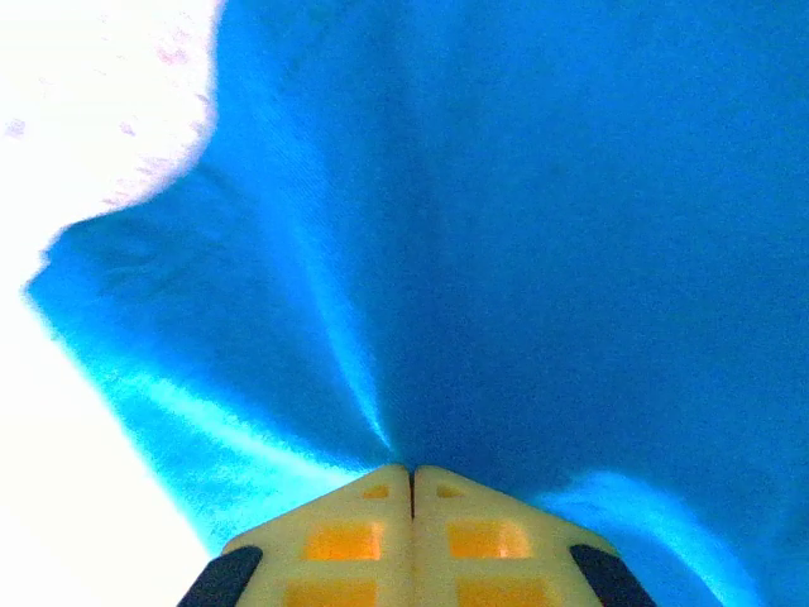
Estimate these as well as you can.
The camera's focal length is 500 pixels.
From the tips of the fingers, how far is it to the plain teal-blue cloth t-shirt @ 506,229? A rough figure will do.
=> Approximately 0.06 m.
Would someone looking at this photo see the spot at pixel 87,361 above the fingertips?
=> Yes.
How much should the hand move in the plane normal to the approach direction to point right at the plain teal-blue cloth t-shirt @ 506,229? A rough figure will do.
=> Right: 0.02 m, up: 0.04 m.
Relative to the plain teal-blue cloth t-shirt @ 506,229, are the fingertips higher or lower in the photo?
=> Lower.
